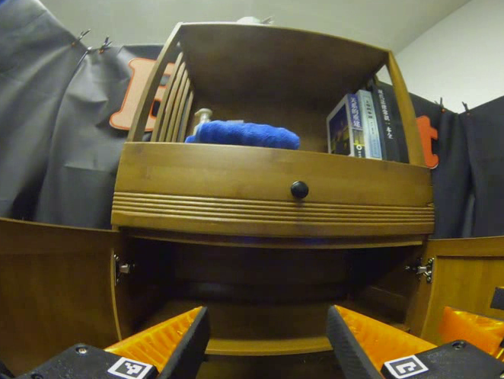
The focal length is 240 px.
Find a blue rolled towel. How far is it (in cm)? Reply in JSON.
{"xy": [247, 135], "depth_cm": 37.4}
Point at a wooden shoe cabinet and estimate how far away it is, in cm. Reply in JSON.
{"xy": [276, 203], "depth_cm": 32.6}
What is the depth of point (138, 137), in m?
0.37
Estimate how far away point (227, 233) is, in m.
0.31
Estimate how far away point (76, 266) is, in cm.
20.1
